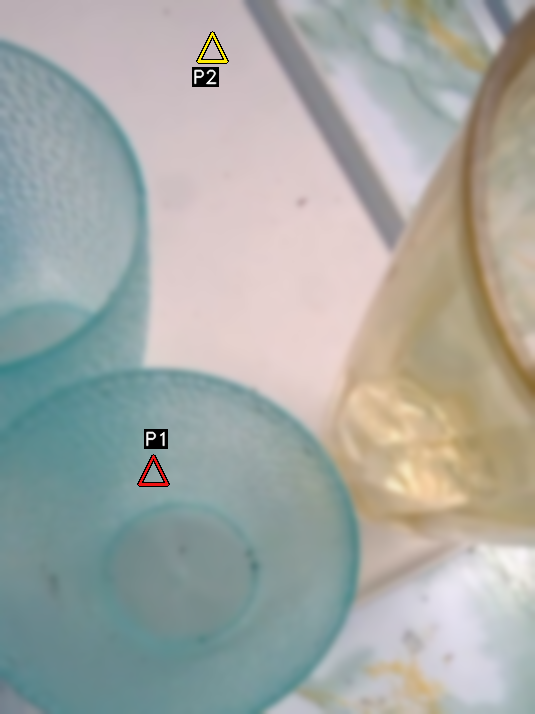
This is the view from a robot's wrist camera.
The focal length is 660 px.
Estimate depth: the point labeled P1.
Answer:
Estimated at 142 millimeters.
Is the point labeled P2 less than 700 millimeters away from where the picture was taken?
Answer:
yes
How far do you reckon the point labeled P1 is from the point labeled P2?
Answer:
~231 millimeters
